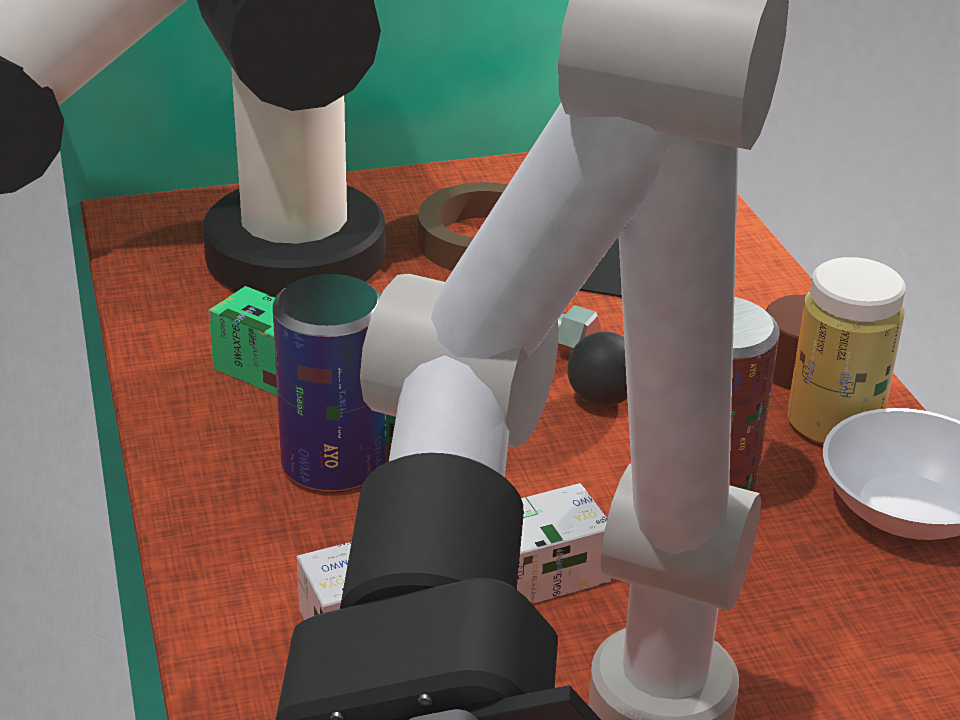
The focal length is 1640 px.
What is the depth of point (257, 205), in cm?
118.4
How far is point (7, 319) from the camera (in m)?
2.612
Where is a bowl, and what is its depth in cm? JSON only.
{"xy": [899, 470], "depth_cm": 103.3}
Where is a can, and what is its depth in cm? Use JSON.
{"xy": [325, 383], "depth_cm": 95.9}
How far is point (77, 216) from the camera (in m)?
1.319
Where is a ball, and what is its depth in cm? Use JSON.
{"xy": [599, 369], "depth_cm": 106.1}
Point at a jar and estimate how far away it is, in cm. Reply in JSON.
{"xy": [845, 344], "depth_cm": 101.1}
